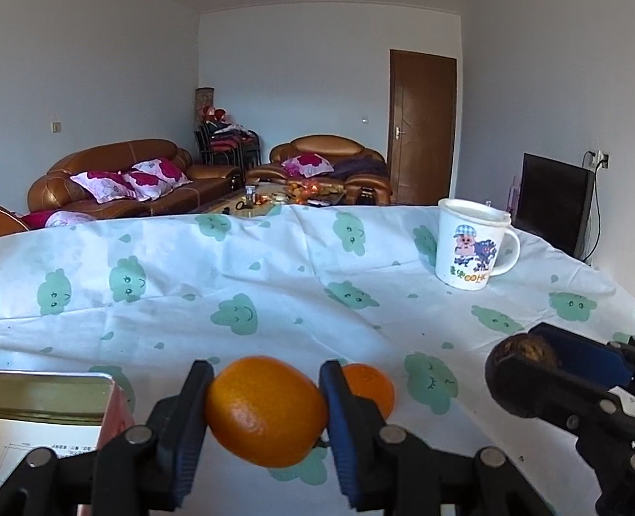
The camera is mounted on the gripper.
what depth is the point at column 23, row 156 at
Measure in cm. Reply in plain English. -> The distance from the camera to the point at column 23, row 156 is 179.5 cm.
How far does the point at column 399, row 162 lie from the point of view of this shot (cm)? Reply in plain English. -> Seen from the camera, the point at column 399, row 162 lies at a depth of 428.1 cm.
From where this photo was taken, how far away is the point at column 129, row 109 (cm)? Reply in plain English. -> From the lens, the point at column 129, row 109 is about 295.3 cm away.
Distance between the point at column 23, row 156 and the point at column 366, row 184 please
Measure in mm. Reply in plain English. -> As the crow flies, the point at column 23, row 156 to the point at column 366, row 184 is 3154 mm.
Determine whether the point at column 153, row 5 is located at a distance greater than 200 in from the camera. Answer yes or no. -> no
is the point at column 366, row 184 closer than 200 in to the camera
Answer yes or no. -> yes
